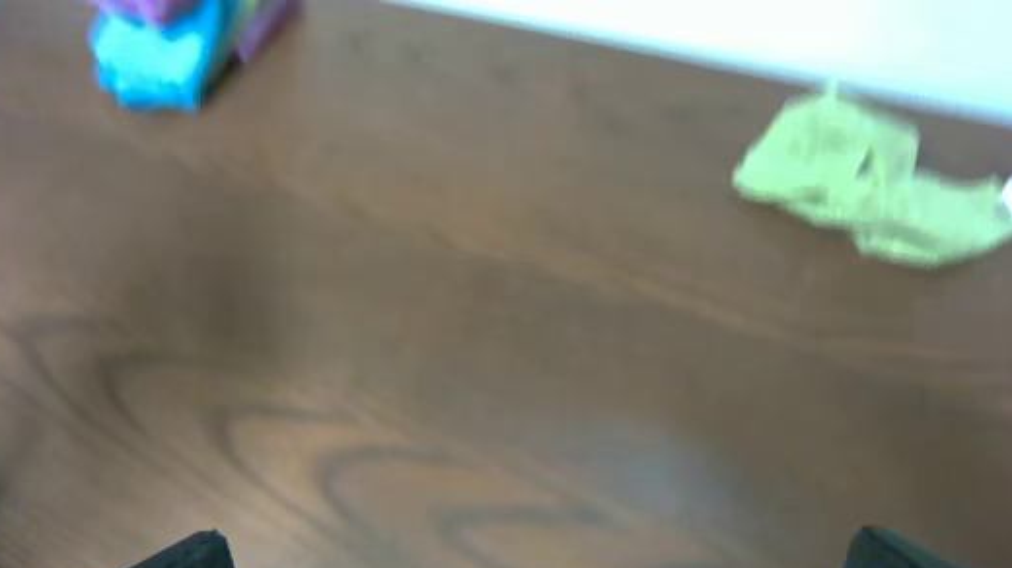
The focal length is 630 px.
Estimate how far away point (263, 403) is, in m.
0.473
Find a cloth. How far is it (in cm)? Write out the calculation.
Pixel: (828, 166)
Edge pixels: (768, 130), (998, 244)
Span in pixels = √((998 - 768)² + (244 - 130)²) = 257 px
Actual span ≈ 21.7 cm
Depth = focal length · actual span / span in pixels = 630 · 21.7 / 257 = 53.2 cm
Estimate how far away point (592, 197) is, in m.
0.578
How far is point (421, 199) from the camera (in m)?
0.585
